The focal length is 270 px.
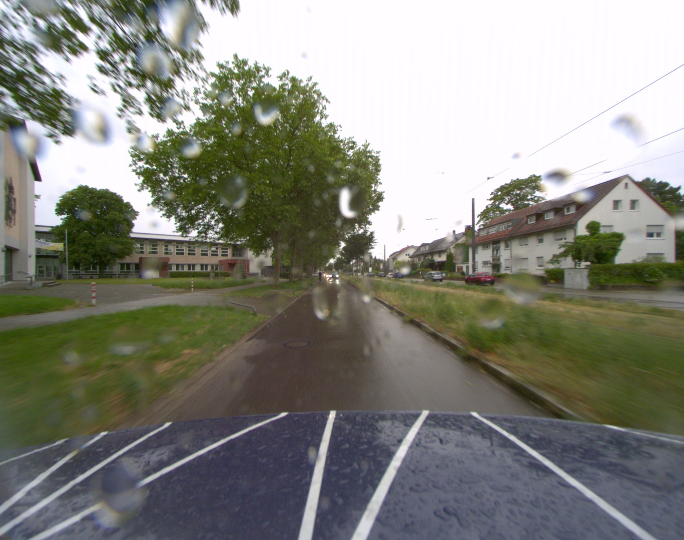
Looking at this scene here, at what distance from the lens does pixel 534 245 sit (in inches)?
1350

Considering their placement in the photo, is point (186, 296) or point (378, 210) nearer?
point (186, 296)

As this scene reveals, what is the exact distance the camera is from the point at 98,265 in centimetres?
4960

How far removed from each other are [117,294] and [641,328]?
24.9 meters

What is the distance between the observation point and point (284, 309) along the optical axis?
40.0ft

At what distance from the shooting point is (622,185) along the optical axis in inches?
1120

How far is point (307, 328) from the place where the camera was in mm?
8235

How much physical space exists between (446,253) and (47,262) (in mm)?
74337

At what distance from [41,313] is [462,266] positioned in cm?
5832

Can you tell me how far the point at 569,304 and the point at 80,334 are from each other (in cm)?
1784

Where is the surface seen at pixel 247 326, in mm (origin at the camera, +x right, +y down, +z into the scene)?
(-2794, 1672, 7980)

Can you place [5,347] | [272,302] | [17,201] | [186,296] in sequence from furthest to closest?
[17,201] > [186,296] > [272,302] > [5,347]

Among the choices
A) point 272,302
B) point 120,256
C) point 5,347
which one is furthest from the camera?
point 120,256

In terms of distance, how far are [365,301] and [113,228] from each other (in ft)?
160

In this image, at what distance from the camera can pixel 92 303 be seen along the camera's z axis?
1299 centimetres

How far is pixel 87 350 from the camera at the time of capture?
4.91 m

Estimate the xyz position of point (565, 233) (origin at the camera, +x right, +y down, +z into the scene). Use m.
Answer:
(23.77, -3.89, 30.14)

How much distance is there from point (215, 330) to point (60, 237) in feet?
199

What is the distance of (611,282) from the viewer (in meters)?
21.0

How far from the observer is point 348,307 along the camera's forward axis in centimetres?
1233

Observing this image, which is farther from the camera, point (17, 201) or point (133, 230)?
point (133, 230)

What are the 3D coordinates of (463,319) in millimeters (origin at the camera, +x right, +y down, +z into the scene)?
(3052, 1245, 6970)

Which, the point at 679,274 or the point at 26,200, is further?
the point at 26,200
